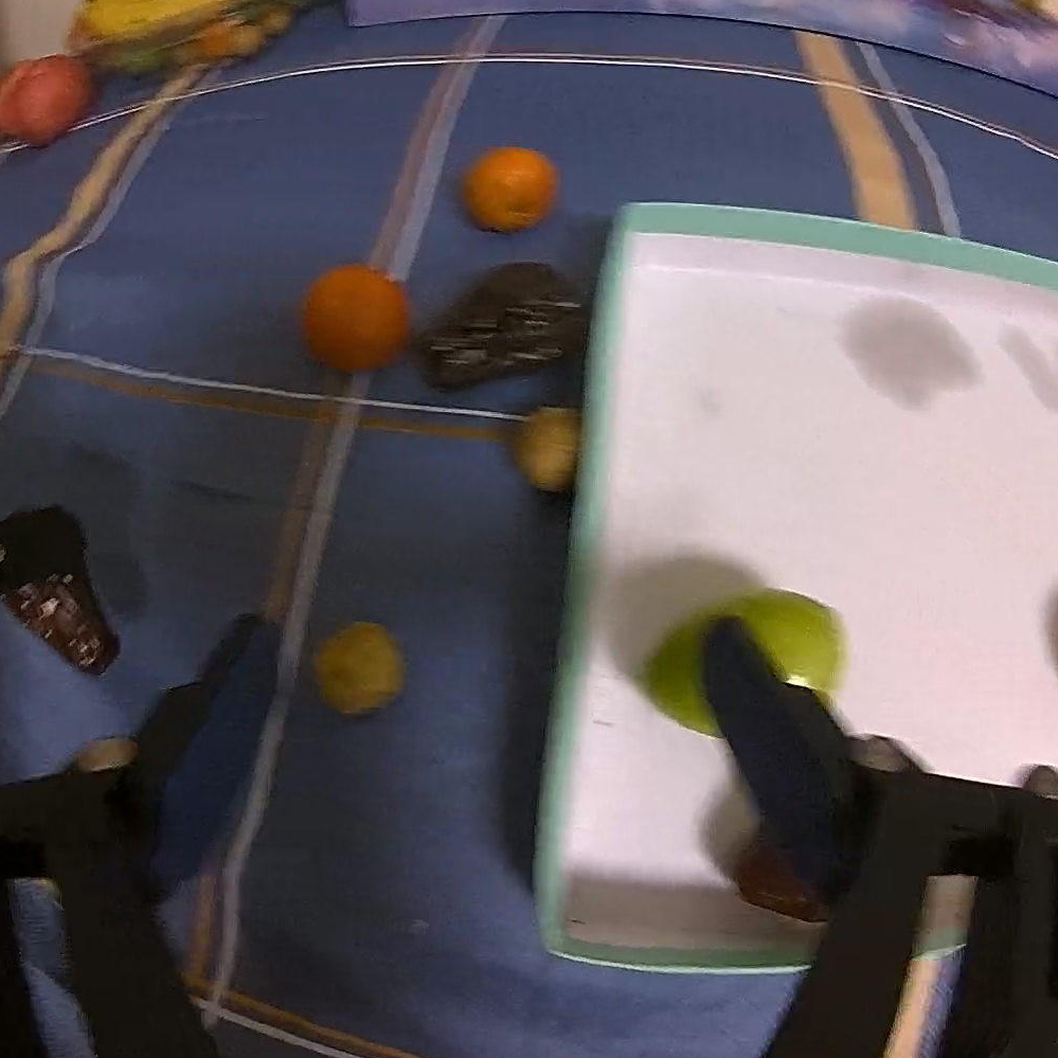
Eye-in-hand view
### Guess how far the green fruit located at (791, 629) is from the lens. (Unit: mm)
136

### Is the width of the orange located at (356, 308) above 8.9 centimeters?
No

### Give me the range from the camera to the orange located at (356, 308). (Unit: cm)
21.2

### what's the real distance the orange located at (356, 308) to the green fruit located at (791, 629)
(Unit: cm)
16.4

